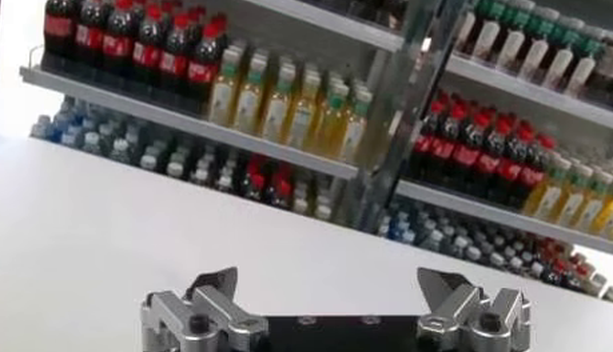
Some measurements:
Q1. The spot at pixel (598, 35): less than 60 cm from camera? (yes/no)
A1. no

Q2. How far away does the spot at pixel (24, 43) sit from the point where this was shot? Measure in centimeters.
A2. 162.2 cm

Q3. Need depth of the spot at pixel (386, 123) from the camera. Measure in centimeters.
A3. 111.2 cm

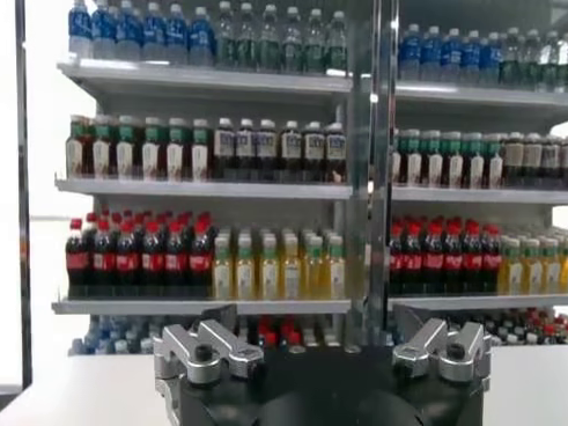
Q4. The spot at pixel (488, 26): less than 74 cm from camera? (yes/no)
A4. no

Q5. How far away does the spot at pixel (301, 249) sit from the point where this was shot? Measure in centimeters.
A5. 124.2 cm

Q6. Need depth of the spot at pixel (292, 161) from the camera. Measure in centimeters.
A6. 122.2 cm

